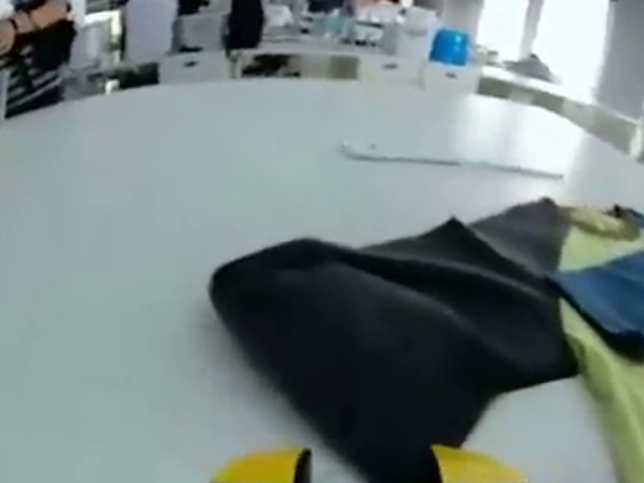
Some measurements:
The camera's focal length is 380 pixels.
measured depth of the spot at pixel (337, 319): 16.5 cm
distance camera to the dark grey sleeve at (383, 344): 15.8 cm
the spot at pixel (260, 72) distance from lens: 431.5 cm
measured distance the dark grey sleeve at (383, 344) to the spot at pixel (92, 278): 18.4 cm
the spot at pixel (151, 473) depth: 11.3 cm
